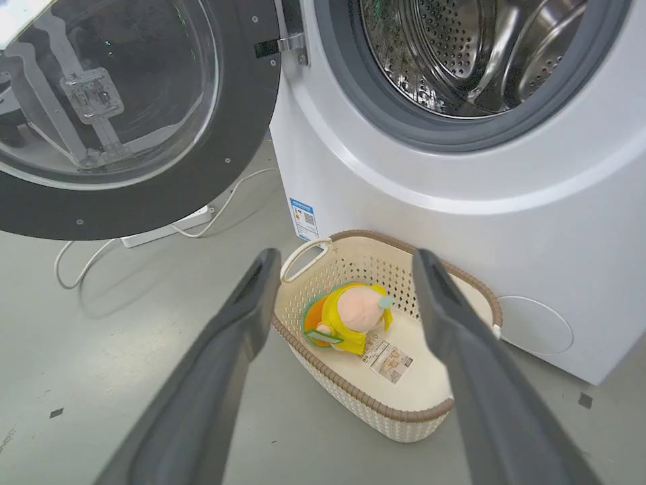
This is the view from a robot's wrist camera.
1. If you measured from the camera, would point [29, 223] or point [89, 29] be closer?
point [89, 29]
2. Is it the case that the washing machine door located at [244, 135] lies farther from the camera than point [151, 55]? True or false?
true
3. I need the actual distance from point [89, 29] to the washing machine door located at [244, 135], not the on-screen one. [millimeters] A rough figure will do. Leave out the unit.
210
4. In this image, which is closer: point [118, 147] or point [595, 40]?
point [595, 40]
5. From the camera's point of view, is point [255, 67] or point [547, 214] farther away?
point [255, 67]
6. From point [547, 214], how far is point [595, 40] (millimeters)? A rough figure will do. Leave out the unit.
168
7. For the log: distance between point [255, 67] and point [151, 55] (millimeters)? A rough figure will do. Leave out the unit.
129
